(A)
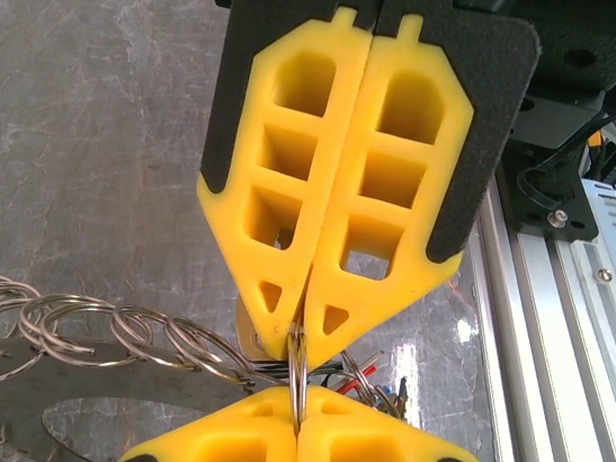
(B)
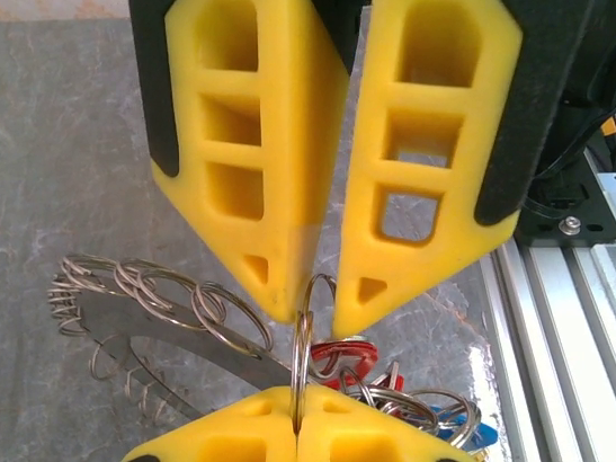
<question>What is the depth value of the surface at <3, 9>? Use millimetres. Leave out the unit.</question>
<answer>616</answer>
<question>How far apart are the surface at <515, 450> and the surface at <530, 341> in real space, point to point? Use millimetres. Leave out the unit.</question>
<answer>69</answer>
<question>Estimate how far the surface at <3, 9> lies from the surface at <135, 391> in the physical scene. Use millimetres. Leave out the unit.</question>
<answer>631</answer>
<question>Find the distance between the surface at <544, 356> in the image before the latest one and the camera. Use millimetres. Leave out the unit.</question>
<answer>279</answer>
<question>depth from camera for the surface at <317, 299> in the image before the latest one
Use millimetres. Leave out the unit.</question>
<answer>82</answer>
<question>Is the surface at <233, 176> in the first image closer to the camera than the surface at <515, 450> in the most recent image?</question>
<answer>yes</answer>
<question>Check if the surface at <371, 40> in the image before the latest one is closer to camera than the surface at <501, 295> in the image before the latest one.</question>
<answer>yes</answer>
